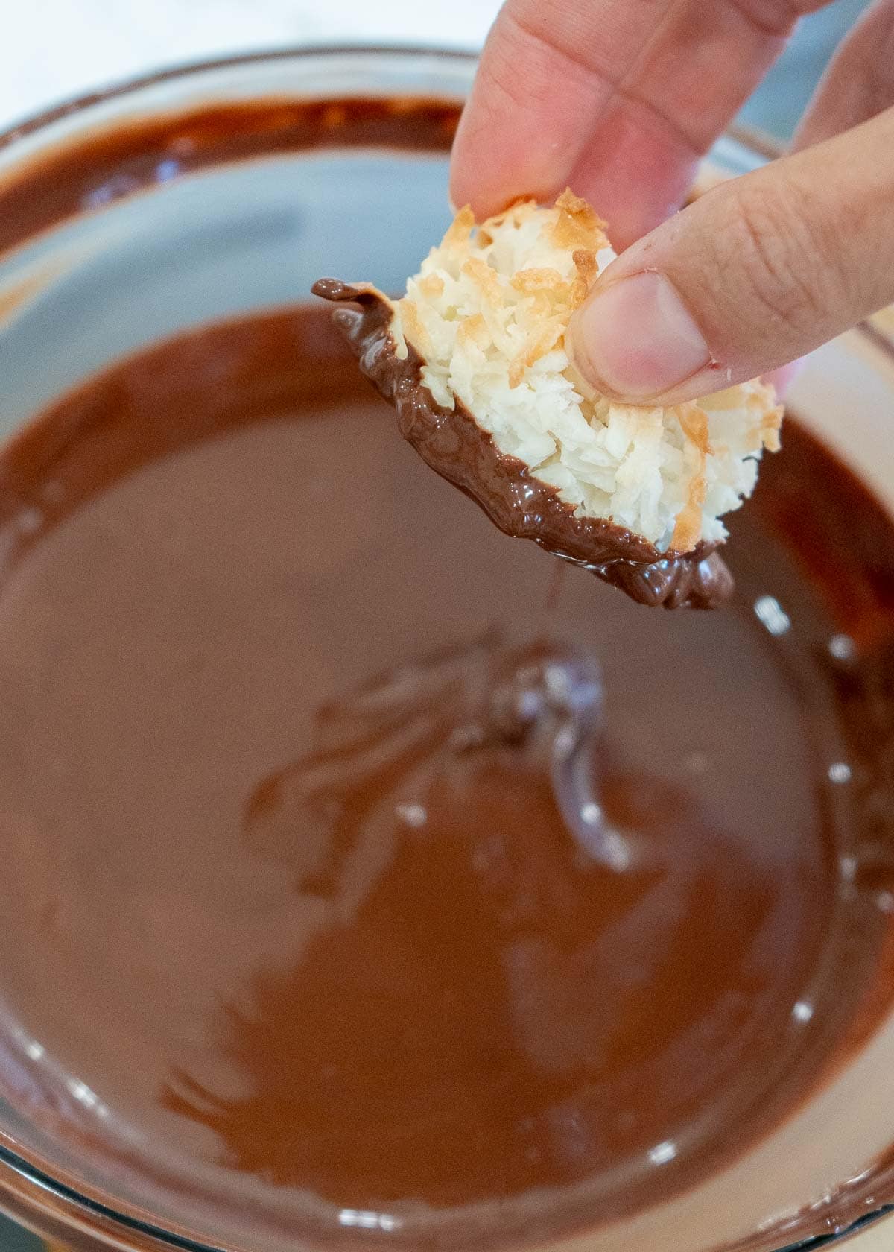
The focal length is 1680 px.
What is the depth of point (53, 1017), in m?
0.201
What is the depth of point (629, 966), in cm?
21.0
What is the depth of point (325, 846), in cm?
21.2
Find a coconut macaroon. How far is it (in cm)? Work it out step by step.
Pixel: (547, 413)
Edges: (412, 278), (731, 583)
Size in the image = √((731 − 412)² + (583 − 278)²) = 441 px
Real size ≈ 4.5 cm
Depth = focal length × real size / size in the image = 1680 × 4.5 / 441 = 17.1 cm
